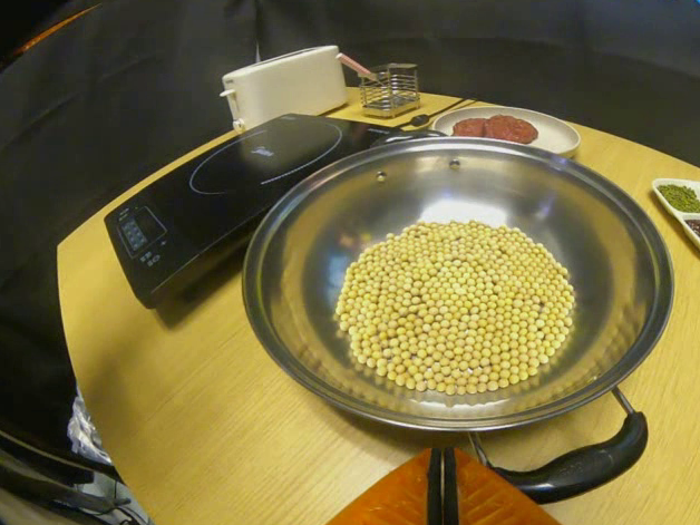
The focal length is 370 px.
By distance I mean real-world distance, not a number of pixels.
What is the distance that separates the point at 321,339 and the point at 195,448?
0.435ft

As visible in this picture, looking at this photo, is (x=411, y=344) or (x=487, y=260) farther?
(x=487, y=260)

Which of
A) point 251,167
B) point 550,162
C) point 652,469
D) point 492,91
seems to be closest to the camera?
point 652,469

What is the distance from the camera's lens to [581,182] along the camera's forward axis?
9.09 inches

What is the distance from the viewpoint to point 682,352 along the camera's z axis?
0.170 m

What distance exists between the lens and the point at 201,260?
0.938 ft

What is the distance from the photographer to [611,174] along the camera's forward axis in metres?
0.369

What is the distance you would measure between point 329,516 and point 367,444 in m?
0.058

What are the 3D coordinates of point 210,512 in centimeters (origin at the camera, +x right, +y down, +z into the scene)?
(-10.8, 17.3, 16.8)

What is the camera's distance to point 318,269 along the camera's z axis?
265mm

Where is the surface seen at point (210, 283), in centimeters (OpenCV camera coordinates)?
(-13.7, 1.9, 32.8)

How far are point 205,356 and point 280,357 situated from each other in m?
0.135

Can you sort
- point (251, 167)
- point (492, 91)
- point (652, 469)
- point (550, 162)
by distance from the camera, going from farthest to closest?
1. point (492, 91)
2. point (251, 167)
3. point (550, 162)
4. point (652, 469)

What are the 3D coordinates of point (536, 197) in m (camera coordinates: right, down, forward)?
(0.150, -0.065, 0.262)

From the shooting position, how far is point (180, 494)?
0.180 metres

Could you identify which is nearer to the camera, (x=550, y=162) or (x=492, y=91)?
(x=550, y=162)

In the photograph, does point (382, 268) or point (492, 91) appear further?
point (492, 91)

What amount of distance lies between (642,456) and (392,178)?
30.3 cm

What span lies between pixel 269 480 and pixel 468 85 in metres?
0.791

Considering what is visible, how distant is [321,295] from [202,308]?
12.8 cm

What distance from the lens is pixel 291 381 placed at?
234mm

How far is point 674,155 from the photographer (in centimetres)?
39.9

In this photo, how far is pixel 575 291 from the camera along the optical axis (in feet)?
0.711
